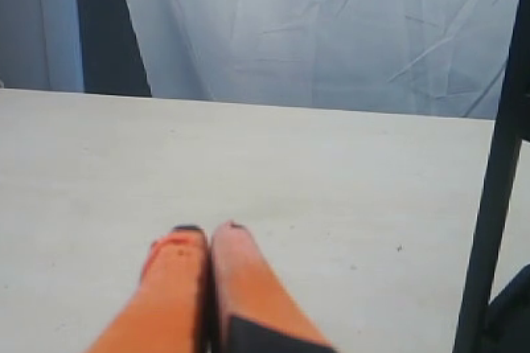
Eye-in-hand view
from the fingertips, is the rack post at (x=522, y=74) under 10 cm away
A) No
B) Yes
=> A) No
